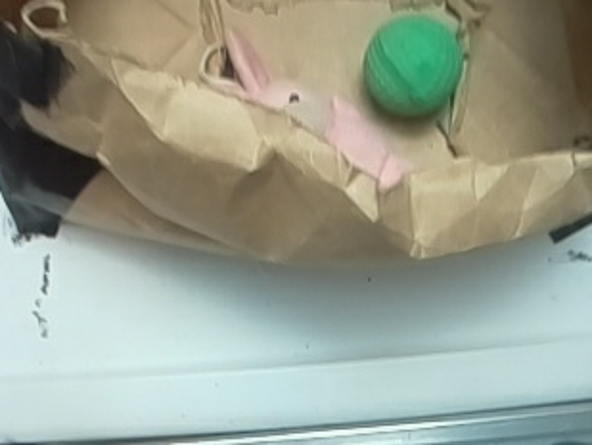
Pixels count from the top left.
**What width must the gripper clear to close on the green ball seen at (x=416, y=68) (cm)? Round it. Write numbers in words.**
four centimetres

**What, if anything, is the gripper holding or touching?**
No gripper is visible in the photo, and nothing appears to be held.

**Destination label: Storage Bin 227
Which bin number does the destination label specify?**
The destination label specifies Storage Bin 227.

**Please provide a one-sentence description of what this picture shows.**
The picture shows an open brown paper bag on a white surface, containing a green ball and a pink object resembling a toy rabbit, with black patches beside the bag.

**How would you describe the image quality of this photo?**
Somewhat soft and low in resolution.

